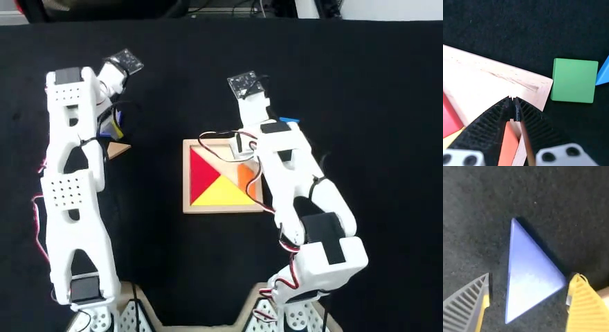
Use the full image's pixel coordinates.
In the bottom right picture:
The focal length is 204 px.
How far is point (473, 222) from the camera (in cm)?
11.6
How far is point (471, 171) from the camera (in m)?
0.108
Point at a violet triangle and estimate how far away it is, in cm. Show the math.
Pixel: (530, 271)
Edges: (508, 270), (563, 274)
Span in pixels = sqrt((563 - 508)^2 + (274 - 270)^2) = 55 px
Physical span: about 3.1 cm
Distance = focal length * physical span / span in pixels = 204 * 3.1 / 55 = 11.5 cm
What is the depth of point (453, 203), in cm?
11.5
